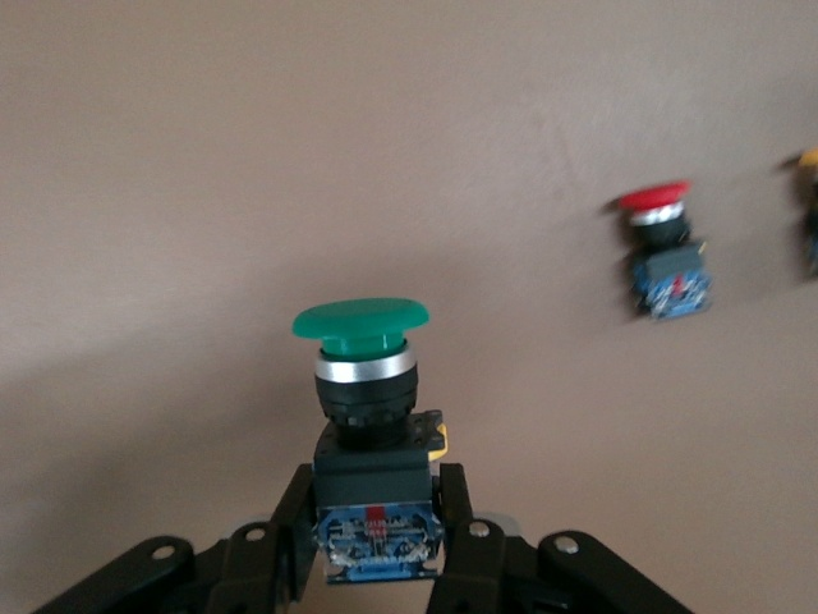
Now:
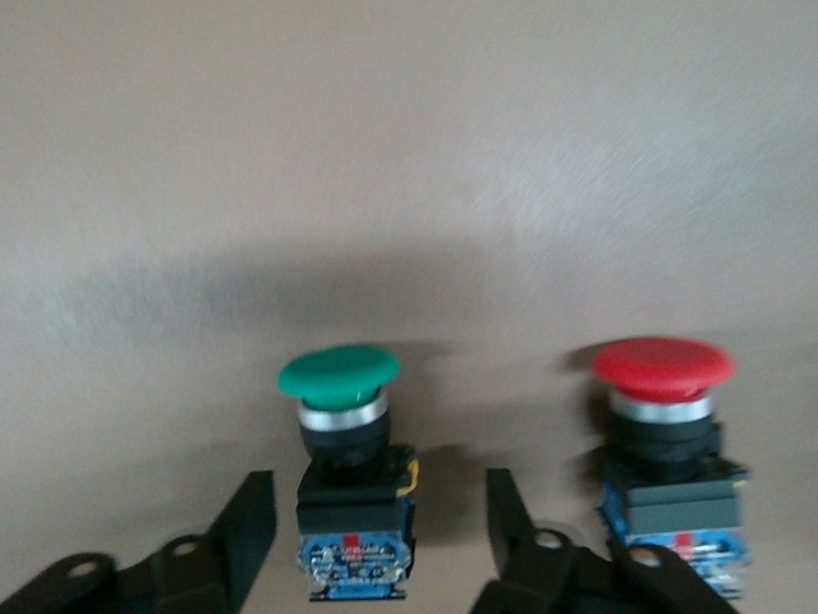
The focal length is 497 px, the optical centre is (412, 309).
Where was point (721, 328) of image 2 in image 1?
[685, 177]
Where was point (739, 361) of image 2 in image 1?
[697, 194]
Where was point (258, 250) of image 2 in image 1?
[428, 173]
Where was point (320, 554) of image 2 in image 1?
moved
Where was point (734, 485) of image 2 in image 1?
[698, 248]
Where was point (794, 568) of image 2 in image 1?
[742, 305]
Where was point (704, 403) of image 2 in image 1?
[679, 207]
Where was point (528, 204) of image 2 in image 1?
[572, 125]
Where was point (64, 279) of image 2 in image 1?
[318, 208]
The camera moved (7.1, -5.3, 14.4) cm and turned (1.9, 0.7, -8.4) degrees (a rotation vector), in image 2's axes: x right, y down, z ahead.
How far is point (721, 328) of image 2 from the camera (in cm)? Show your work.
In image 1: (685, 177)
Lens distortion: small
Without the rotation = (685, 177) rotated by (-1.9, -0.7, 8.4) degrees = (690, 235)
Shift in y = 235 − 328 = -93 px
Pixels from centre = 235 − 309 = -74 px
Depth = (focal length × move down − pixels from centre × move ahead) ÷ shift = (497 × (-5.3) − (-74) × 14.4) ÷ (-93) = (-2634.1 − (-1065.6)) ÷ (-93) = -1568.5 ÷ (-93) = 16.9 cm
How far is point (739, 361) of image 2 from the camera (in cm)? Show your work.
In image 1: (697, 194)
Lens distortion: small
Without the rotation = (697, 194) rotated by (-1.9, -0.7, 8.4) degrees = (700, 254)
Shift in y = 254 − 361 = -107 px
Pixels from centre = 254 − 309 = -55 px
Depth = (focal length × move down − pixels from centre × move ahead) ÷ shift = (497 × (-5.3) − (-55) × 14.4) ÷ (-107) = (-2634.1 − (-792)) ÷ (-107) = -1842.1 ÷ (-107) = 17.2 cm
